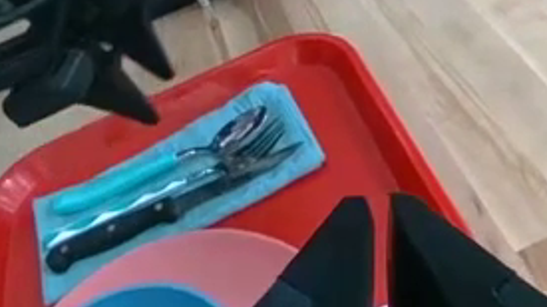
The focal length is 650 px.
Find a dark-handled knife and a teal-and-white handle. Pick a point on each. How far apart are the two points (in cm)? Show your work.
Dark-handled knife: at (112, 234), depth: about 49.8 cm
Teal-and-white handle: at (86, 196), depth: about 53.6 cm
Difference in the image plane: about 4.1 cm
Depth difference = 53.6 - 49.8 = 3.8 cm
Total distance = sqrt(difference in the image plane^2 + depth difference^2) = sqrt(4.1^2 + 3.8^2) = 5.6 cm
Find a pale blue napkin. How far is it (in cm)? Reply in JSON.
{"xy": [267, 94], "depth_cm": 55.8}
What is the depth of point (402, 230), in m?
0.090
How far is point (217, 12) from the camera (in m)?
0.721
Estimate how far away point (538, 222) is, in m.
0.406
